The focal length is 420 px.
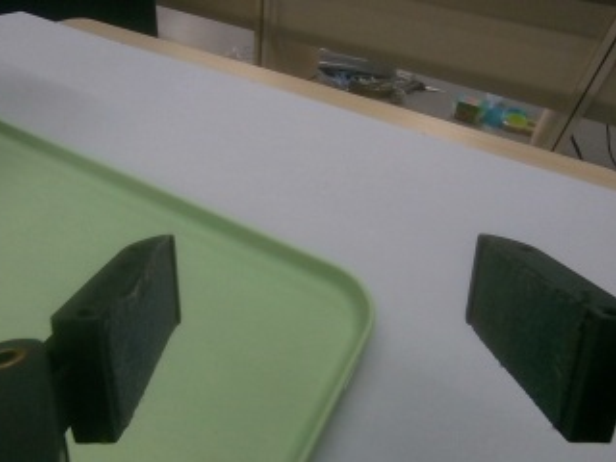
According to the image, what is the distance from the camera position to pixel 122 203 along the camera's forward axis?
0.28 meters

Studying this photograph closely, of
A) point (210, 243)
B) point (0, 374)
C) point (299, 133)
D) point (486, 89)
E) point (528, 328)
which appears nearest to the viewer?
point (0, 374)

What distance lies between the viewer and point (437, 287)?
0.26 metres

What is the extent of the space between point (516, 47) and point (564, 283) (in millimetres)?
1297

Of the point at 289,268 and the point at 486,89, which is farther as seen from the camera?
the point at 486,89

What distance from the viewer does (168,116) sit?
377 mm

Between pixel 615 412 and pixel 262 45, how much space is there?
140.1cm

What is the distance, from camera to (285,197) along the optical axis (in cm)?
30.7

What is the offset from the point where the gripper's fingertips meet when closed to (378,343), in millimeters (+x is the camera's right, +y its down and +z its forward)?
(34, 53, 110)

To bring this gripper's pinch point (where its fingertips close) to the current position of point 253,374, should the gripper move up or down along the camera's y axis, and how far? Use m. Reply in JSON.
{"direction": "down", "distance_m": 0.062}

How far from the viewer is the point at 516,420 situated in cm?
20.0

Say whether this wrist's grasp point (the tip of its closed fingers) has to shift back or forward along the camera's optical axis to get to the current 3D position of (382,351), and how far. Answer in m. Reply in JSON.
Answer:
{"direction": "forward", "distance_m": 0.107}

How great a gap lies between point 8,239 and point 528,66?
4.303ft

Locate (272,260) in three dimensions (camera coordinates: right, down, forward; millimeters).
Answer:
(-22, 18, 254)

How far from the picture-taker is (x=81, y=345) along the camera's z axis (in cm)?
6.1

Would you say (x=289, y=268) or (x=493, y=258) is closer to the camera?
(x=493, y=258)

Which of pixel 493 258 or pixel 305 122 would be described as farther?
pixel 305 122

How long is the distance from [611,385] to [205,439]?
0.497 feet

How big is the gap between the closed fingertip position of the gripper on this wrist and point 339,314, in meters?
0.12

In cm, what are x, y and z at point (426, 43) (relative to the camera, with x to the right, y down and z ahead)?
(33.4, -53.2, 119.7)

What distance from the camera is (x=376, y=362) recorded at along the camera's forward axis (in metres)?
0.21

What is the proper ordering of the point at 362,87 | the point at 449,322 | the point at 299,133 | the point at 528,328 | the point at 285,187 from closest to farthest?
the point at 528,328, the point at 449,322, the point at 285,187, the point at 299,133, the point at 362,87

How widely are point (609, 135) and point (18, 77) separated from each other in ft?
7.33

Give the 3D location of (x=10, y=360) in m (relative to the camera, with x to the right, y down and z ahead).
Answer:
(-0.044, 0.019, 0.059)

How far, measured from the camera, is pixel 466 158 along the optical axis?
38.2cm

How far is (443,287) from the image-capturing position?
25.8cm

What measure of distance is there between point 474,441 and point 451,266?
0.366 ft
